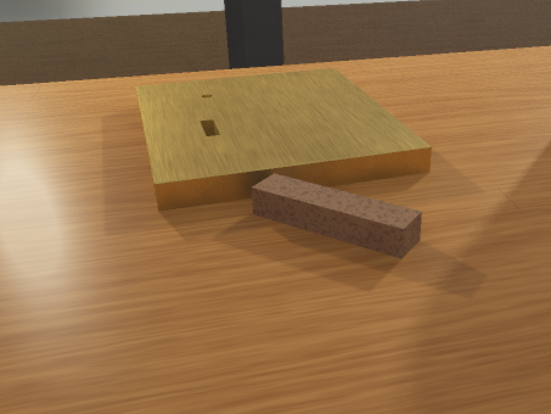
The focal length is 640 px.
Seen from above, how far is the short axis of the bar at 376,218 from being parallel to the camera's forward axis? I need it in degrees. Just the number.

36

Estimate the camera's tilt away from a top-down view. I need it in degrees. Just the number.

63

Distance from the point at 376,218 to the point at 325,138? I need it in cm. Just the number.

9

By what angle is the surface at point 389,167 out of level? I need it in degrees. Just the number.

90

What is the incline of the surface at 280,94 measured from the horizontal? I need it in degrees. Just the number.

0

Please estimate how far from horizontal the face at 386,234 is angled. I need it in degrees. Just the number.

90

